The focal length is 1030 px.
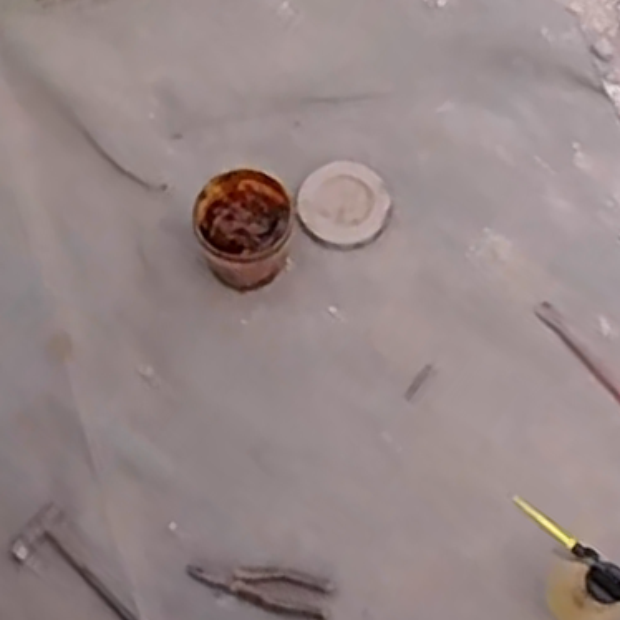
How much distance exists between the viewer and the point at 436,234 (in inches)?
53.88

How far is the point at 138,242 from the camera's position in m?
1.350

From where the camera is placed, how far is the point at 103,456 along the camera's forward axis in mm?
1246

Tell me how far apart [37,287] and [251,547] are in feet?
1.425

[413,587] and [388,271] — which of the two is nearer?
[413,587]

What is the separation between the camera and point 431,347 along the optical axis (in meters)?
1.312

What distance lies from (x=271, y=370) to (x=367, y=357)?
12.2 cm

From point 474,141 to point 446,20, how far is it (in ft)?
0.659

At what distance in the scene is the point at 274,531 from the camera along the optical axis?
1.234 m

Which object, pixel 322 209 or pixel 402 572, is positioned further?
pixel 322 209

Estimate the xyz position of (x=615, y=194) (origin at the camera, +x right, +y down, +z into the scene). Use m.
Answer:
(0.408, -0.155, 1.394)

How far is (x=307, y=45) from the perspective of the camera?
1503 mm

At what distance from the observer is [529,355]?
130.2 cm

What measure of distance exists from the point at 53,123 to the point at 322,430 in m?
0.574

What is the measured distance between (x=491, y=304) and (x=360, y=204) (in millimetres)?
213

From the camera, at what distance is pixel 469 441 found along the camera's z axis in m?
1.270

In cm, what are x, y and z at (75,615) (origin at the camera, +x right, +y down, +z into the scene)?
(-26.8, 34.8, 118.9)

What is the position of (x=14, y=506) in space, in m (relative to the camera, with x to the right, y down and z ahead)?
(-0.350, 0.232, 1.218)

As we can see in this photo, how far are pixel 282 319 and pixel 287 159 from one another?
0.749 ft

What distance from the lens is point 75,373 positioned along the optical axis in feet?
4.210
